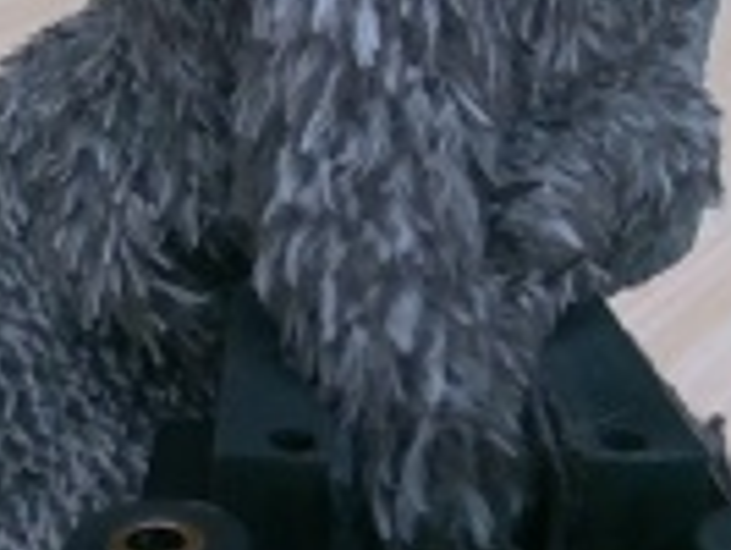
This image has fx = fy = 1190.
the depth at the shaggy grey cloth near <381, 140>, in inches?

3.5

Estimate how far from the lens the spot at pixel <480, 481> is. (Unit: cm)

8.3

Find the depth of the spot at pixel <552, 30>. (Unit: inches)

4.3

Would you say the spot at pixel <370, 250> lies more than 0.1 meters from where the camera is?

No.

